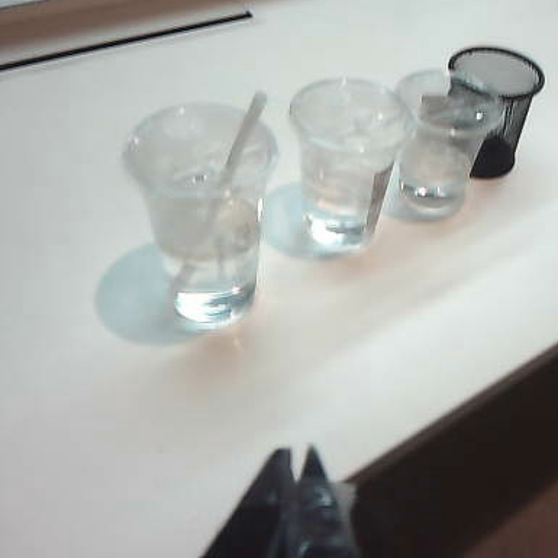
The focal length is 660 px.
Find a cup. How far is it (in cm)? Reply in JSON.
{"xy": [205, 213], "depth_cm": 41.1}
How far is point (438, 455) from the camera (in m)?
1.208
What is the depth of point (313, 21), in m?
0.865
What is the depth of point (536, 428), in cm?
126.8
